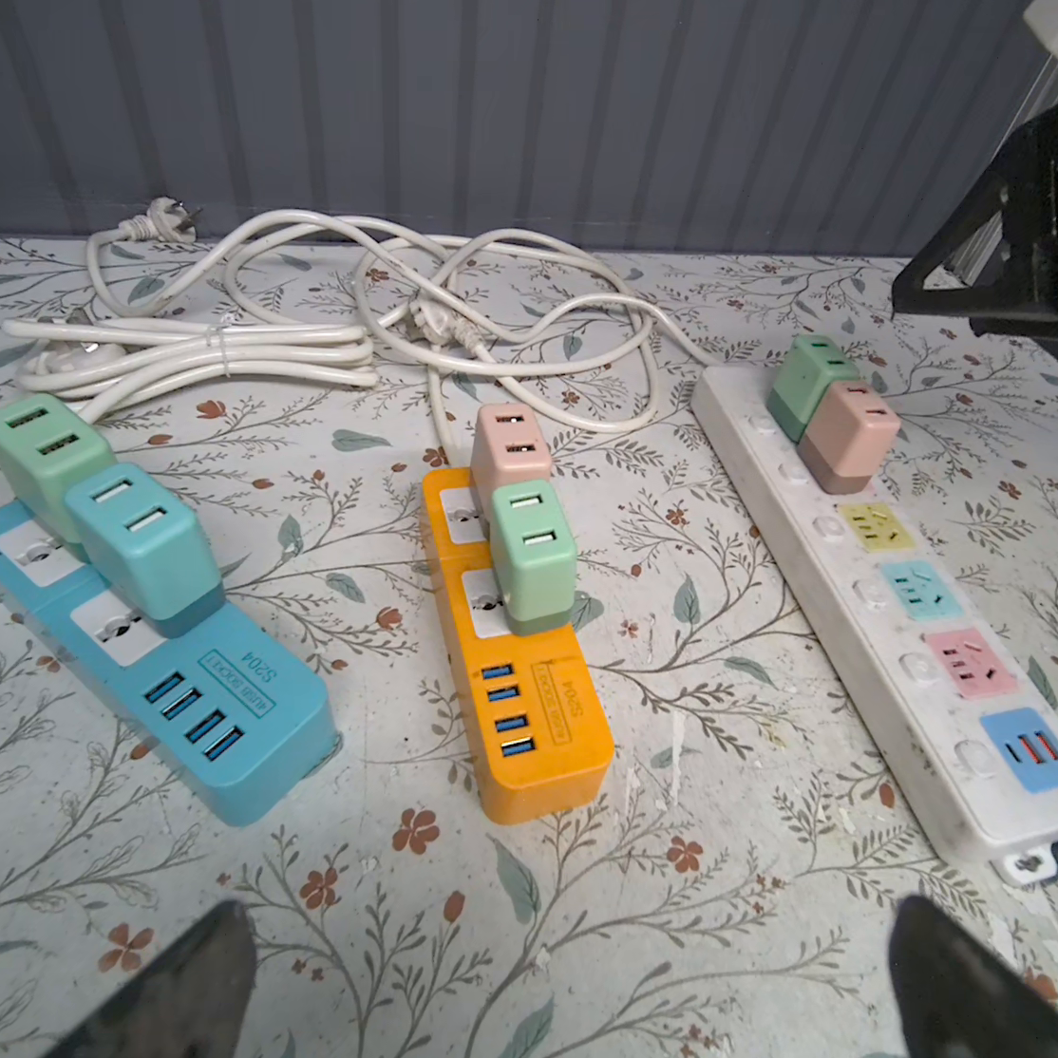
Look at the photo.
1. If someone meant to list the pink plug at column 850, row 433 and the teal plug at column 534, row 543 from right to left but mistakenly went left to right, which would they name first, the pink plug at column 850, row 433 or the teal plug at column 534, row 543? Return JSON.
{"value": "the teal plug"}
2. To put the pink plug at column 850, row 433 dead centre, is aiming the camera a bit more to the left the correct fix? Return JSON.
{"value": "no"}
